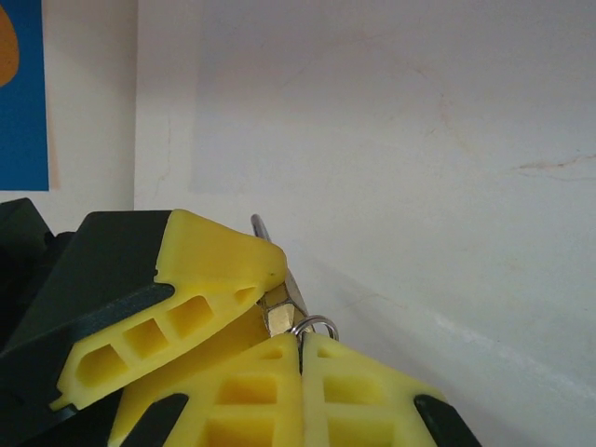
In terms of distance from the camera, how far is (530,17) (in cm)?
12.3

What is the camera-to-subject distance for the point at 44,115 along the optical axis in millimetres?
582

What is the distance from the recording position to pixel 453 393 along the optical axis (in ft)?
0.498

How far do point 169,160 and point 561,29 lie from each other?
0.429 meters

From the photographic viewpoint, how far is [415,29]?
6.31 inches

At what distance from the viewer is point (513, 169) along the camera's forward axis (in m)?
0.129

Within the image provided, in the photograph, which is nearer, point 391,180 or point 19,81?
point 391,180

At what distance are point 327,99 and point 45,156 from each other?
581 millimetres

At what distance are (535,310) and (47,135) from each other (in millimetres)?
698

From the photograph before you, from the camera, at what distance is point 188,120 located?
403mm

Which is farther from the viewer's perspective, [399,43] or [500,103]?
[399,43]

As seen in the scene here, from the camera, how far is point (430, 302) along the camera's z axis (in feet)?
0.523

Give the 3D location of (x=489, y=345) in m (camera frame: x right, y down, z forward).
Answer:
(0.074, 0.046, 0.139)

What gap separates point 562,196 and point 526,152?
1.9 centimetres

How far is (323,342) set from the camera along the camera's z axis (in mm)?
85

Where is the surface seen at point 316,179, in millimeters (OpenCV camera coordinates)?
(12, -27, 222)

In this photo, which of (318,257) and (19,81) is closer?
(318,257)

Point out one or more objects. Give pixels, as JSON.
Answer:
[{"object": "thin wire ring", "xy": [315, 325]}]
